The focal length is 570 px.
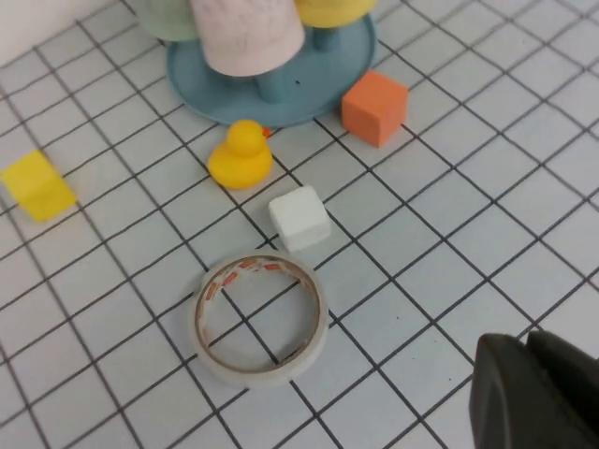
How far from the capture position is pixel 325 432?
1.126ft

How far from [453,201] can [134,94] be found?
0.294 metres

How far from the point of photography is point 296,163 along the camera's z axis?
45.3 cm

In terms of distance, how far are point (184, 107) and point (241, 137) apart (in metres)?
0.104

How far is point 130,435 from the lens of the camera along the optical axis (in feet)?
1.158

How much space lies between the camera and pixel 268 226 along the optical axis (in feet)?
1.392

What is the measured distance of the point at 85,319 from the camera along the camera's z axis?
0.399 meters

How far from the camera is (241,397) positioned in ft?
1.178

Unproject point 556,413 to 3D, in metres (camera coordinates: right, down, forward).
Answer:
(0.037, 0.027, 0.083)

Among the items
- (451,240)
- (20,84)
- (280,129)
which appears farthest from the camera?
(20,84)

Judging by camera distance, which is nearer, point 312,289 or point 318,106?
point 312,289

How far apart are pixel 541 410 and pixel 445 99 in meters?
0.419

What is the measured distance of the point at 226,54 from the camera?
0.410 metres

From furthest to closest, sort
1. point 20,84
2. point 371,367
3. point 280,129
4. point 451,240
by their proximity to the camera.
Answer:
point 20,84, point 280,129, point 451,240, point 371,367

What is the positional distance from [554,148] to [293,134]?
20.2 centimetres

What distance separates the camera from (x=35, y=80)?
534mm

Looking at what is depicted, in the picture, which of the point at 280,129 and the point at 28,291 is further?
the point at 280,129

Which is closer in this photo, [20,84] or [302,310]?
[302,310]

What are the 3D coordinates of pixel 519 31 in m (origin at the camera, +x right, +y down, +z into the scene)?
(0.192, -0.175, 0.504)

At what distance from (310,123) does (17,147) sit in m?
0.252

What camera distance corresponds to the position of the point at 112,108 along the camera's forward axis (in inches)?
19.93

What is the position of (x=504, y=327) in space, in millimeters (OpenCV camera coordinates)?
(130, 62, 366)

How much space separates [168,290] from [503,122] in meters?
0.289
